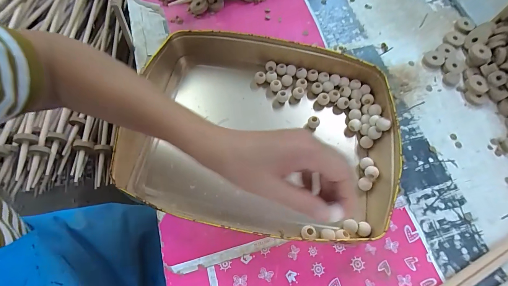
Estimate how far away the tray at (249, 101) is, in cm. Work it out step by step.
Edge pixels: (114, 139), (401, 139)
Real span: about 43.5 cm
Span in pixels = 401 - 114 = 287 px
Focal length: about 260 px
Depth = focal length * real span / span in pixels = 260 * 43.5 / 287 = 39.4 cm
